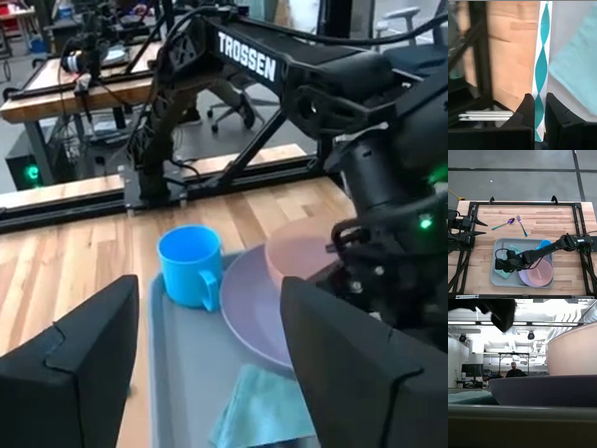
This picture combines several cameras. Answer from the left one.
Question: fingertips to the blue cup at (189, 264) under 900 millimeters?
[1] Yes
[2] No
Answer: 1

